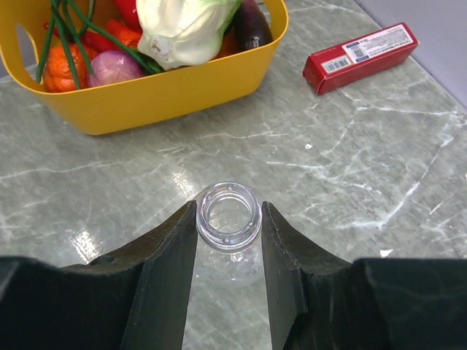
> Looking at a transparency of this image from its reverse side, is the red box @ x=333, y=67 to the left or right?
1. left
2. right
1
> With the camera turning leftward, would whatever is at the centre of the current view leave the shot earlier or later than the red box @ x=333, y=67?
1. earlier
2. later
2
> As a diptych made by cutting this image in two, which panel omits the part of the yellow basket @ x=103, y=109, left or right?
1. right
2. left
1
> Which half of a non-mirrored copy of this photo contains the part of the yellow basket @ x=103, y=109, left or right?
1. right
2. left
2
